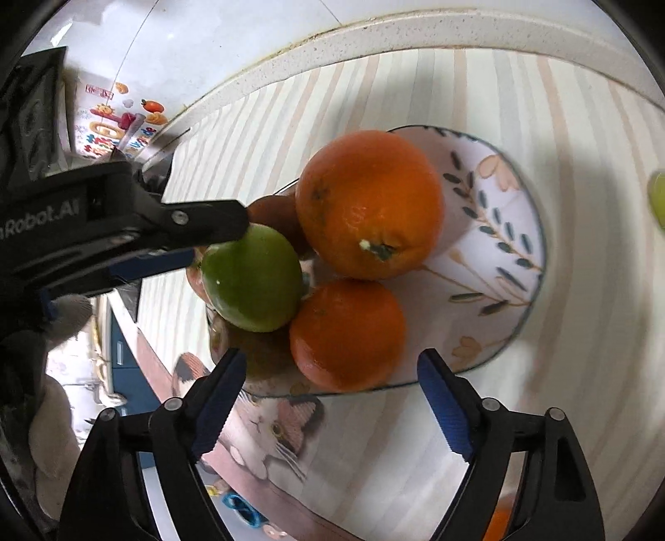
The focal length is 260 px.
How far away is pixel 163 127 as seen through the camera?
45.6 centimetres

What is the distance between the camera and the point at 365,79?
20.1 cm

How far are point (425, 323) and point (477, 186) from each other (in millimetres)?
90

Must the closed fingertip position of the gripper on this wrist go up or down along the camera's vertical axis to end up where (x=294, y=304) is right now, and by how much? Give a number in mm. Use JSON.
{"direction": "up", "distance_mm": 25}

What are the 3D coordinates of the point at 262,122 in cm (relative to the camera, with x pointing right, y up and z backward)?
(-8.9, 20.9, -27.9)

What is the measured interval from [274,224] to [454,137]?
127 millimetres

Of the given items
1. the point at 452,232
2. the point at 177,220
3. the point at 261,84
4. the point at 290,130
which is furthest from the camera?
the point at 261,84

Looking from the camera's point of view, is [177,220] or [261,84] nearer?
[177,220]

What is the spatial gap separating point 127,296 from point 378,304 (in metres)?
0.679

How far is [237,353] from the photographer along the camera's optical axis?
10.0cm

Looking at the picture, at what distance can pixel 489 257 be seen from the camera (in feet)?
0.418

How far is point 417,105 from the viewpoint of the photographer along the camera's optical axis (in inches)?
6.69

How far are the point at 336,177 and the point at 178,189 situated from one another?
1.421ft

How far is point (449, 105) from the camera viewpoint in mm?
155

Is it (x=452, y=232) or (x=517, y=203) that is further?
(x=452, y=232)

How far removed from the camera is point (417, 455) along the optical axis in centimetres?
14.2

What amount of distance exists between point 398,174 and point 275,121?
9.73 inches

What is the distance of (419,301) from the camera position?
15.1 centimetres

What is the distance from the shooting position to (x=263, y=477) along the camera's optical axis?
214 mm

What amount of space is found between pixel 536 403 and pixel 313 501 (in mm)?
208

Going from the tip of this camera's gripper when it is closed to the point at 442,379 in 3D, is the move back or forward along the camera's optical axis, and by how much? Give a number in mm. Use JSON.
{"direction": "back", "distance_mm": 47}

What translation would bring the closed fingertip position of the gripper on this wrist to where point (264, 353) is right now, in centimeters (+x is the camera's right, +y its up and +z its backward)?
(-4.3, -0.9, -2.8)

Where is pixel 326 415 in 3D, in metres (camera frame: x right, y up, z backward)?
(-0.003, -0.104, -0.184)

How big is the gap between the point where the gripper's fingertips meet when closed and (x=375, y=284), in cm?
4.2

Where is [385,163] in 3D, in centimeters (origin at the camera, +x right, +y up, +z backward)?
(2.2, 4.9, -9.7)

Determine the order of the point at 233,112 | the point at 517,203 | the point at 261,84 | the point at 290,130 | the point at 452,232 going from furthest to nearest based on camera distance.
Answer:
1. the point at 233,112
2. the point at 261,84
3. the point at 290,130
4. the point at 452,232
5. the point at 517,203
